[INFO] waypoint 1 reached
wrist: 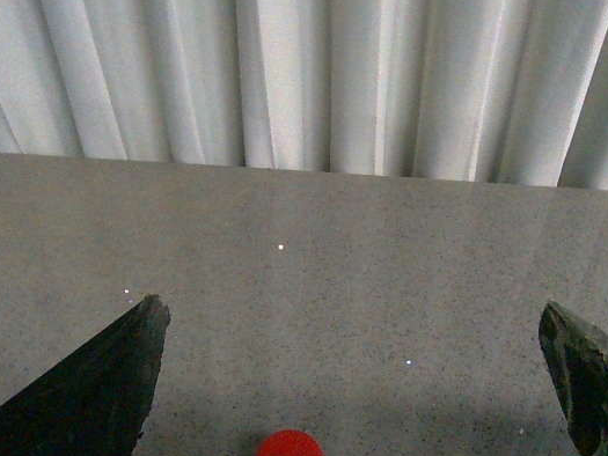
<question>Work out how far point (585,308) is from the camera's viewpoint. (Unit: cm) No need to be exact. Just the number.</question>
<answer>45</answer>
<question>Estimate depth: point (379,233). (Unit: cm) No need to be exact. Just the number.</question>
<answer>57</answer>
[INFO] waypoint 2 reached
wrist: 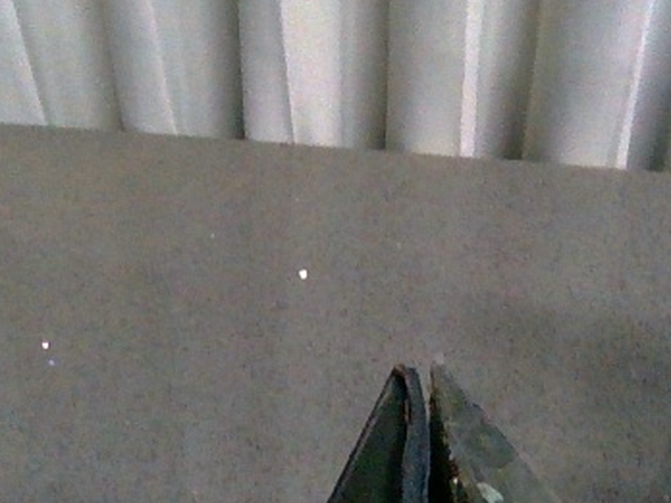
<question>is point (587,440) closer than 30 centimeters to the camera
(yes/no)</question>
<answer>No</answer>
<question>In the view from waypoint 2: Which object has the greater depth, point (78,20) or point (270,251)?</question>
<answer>point (78,20)</answer>
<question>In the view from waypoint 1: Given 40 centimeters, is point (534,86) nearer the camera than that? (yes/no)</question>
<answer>No</answer>
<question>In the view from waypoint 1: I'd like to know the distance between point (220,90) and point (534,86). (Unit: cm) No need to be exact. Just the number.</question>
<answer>43</answer>
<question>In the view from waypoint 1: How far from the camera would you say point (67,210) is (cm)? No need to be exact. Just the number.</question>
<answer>63</answer>
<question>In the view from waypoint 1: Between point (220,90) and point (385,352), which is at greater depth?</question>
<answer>point (220,90)</answer>
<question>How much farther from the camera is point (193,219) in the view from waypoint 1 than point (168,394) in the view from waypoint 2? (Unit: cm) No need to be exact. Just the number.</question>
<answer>16</answer>
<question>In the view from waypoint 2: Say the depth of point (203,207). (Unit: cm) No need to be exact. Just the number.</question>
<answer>63</answer>
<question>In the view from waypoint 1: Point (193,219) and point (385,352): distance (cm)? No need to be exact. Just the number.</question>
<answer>31</answer>
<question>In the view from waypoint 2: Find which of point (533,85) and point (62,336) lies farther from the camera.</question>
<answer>point (533,85)</answer>
